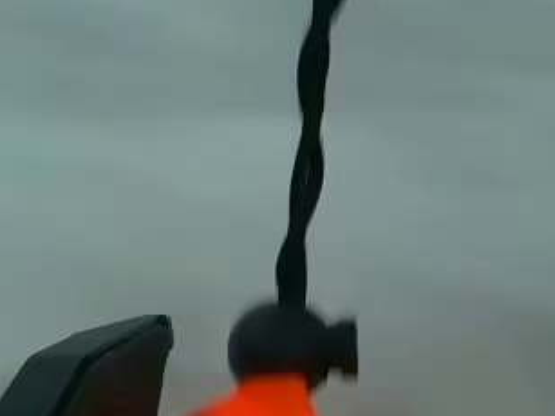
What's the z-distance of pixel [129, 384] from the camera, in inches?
3.4 inches
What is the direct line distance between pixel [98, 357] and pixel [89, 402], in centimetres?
0.6 centimetres
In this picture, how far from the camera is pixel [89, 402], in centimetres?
7.3 centimetres
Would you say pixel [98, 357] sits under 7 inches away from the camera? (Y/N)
Y
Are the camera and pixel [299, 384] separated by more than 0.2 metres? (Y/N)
N
